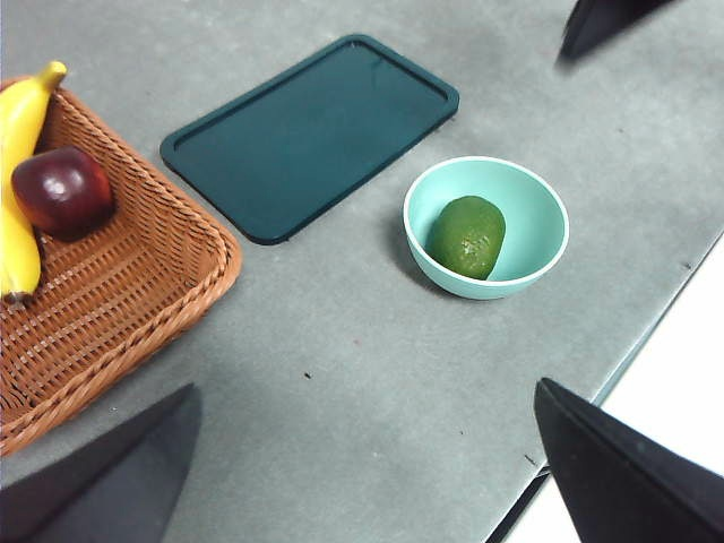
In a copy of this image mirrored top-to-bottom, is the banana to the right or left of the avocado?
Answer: left
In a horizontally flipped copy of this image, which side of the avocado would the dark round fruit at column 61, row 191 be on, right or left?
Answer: right
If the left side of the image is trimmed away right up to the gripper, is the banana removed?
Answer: yes
